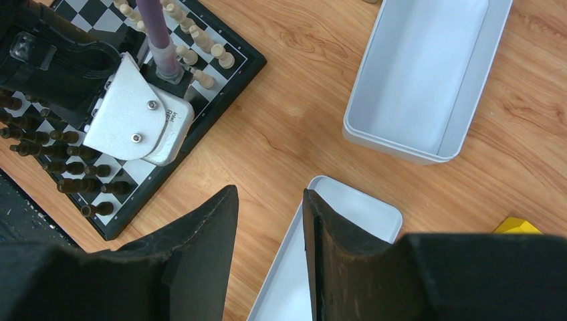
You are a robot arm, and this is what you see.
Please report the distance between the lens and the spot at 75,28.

189 mm.

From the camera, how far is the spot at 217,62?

About 325 mm from the camera.

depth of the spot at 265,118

About 328 mm.

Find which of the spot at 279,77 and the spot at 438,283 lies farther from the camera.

The spot at 279,77, it's more distant.

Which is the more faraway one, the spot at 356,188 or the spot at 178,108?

The spot at 356,188, it's more distant.

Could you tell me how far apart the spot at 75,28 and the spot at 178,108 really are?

Close to 102 mm.

